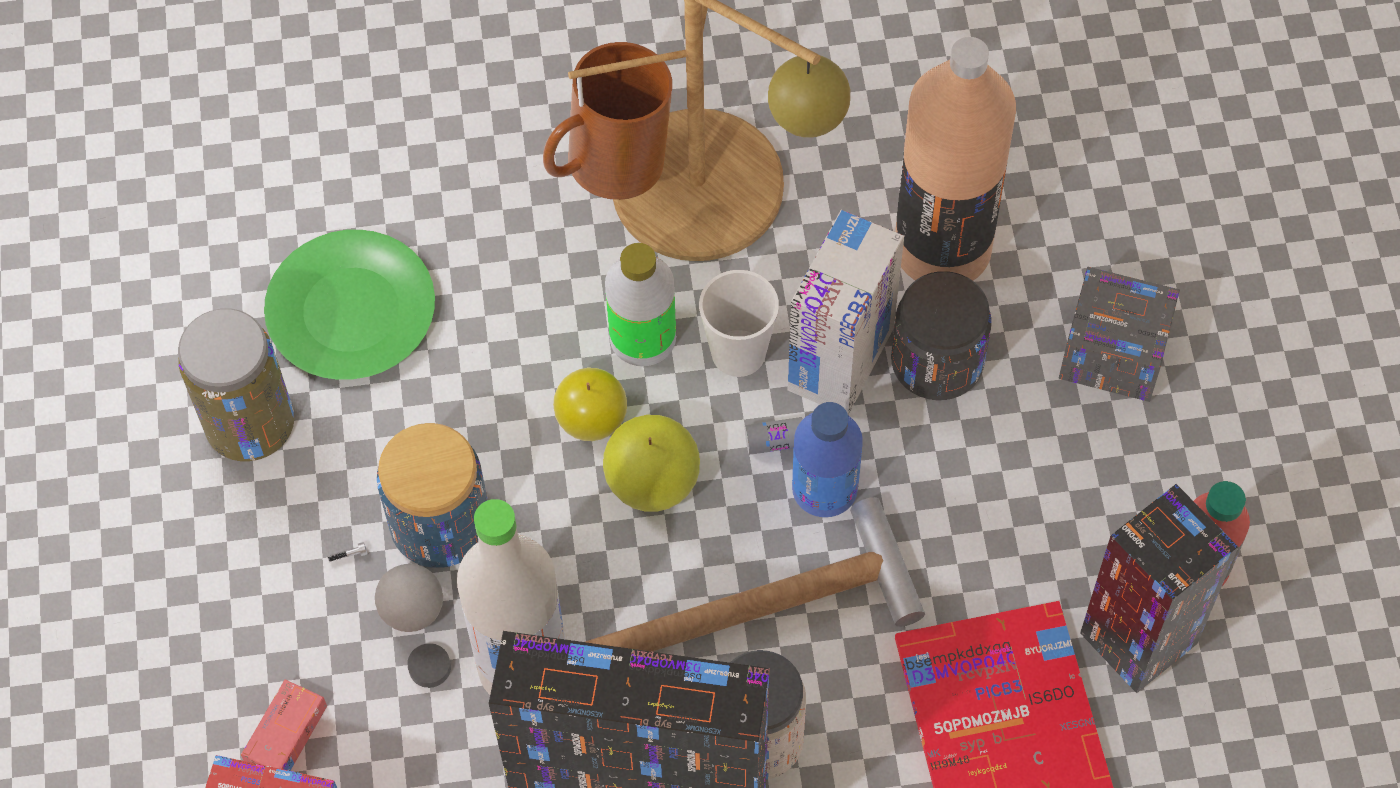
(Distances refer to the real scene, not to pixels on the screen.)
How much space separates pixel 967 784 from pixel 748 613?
22.9cm

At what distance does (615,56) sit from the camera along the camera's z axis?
2324 mm

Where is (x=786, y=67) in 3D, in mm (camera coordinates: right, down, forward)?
(69, -260, 2153)

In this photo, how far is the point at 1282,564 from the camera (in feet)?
7.503

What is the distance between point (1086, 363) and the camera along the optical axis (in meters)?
2.328

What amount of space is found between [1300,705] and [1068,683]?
0.193 m

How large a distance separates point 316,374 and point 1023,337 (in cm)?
62.2

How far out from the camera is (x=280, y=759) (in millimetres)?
2195

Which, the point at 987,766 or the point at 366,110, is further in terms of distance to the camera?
the point at 366,110

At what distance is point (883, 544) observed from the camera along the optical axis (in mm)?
2270

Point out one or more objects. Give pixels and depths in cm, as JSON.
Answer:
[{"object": "bottle", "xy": [641, 306], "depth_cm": 228.6}, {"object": "jar", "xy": [941, 336], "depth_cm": 227.8}]

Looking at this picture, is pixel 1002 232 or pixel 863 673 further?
pixel 1002 232

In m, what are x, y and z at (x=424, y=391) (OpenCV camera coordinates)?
(-0.242, -0.002, 2.369)

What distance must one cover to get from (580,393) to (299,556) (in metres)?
0.276

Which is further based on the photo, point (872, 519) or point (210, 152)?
point (210, 152)

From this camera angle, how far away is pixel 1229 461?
2.330 m

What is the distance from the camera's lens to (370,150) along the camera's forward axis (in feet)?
8.137

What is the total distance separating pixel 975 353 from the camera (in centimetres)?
229.4
